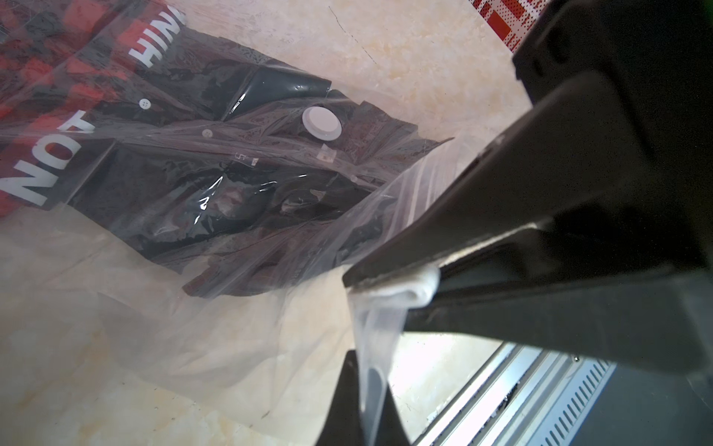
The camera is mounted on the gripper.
I need to know: is point (519, 19) nearer the camera than point (140, 253) is?

no

Guess how far point (345, 26) is from the lens.

46.7cm

Is it the case that point (146, 270) is closer to the camera than point (442, 52)?

yes

Tell me how far into the scene point (77, 367) sits, measured from the camera.

23.1cm

Could you estimate how far the vacuum bag at (231, 328) is from the camera?

26.6cm

Tell me the distance from the viewpoint to point (178, 392).

24.3cm

distance point (140, 253) and the vacuum bag at (231, 328)

11.8cm

